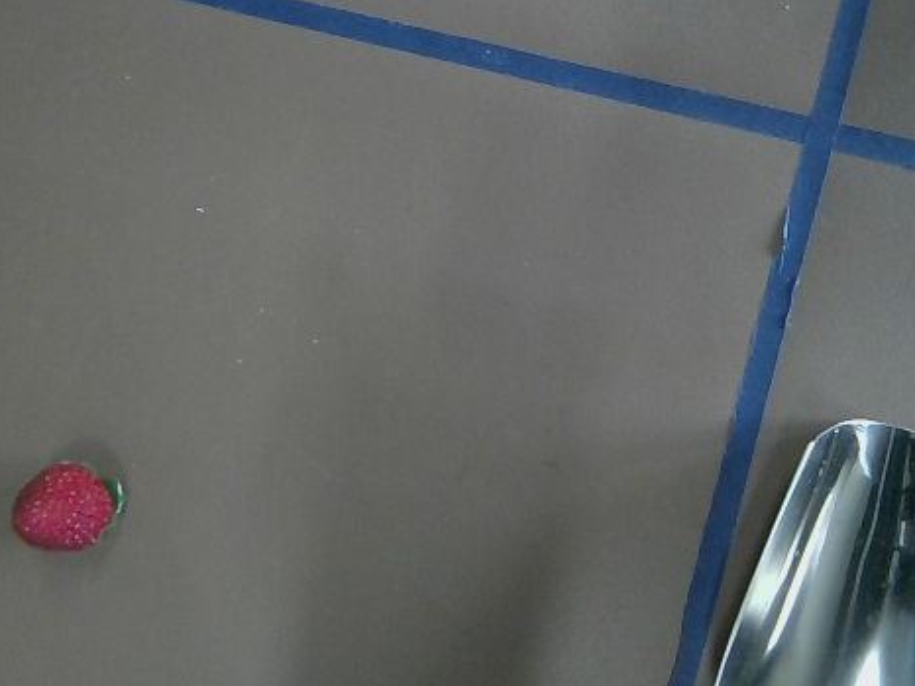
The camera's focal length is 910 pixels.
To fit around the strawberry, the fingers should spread 3 cm.
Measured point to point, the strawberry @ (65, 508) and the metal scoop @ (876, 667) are 28 cm apart.
